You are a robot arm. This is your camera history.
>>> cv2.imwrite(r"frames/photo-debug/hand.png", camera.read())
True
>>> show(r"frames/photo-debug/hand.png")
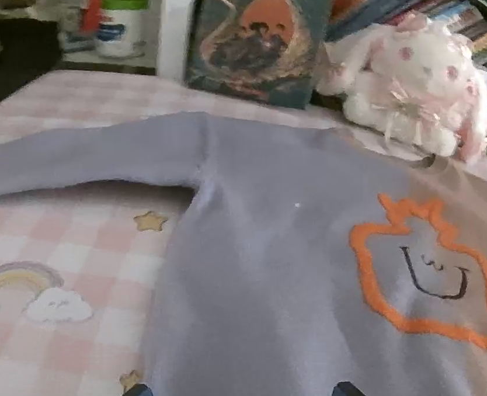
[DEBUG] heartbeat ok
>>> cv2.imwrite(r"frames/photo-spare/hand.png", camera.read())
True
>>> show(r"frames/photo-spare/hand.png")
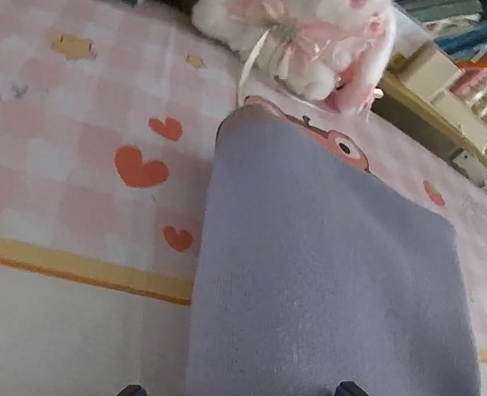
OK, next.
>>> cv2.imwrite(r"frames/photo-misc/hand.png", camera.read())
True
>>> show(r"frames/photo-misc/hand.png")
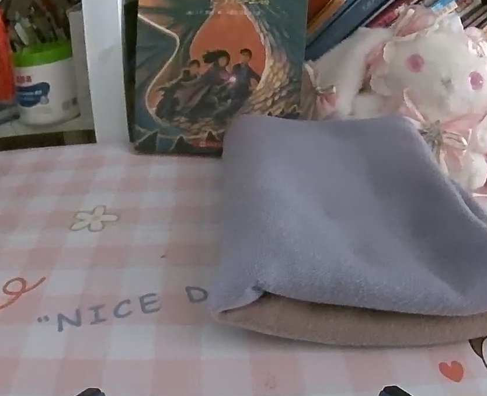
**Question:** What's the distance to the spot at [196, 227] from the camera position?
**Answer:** ~33.0 cm

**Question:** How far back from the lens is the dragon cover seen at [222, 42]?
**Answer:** ~39.8 cm

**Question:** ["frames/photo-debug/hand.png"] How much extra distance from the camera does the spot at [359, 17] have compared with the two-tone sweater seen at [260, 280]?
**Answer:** ~32.5 cm

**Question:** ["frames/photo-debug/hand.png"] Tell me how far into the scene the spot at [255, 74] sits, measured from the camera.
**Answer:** ~55.4 cm

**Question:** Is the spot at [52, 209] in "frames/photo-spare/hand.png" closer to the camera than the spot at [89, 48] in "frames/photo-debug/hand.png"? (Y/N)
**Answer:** Y

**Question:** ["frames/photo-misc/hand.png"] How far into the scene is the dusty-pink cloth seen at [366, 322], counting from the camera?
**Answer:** ~22.0 cm

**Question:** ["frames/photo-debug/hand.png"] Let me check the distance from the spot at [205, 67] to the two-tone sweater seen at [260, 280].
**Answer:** ~37.7 cm

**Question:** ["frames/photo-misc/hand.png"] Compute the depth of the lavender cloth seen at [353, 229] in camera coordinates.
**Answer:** ~24.1 cm

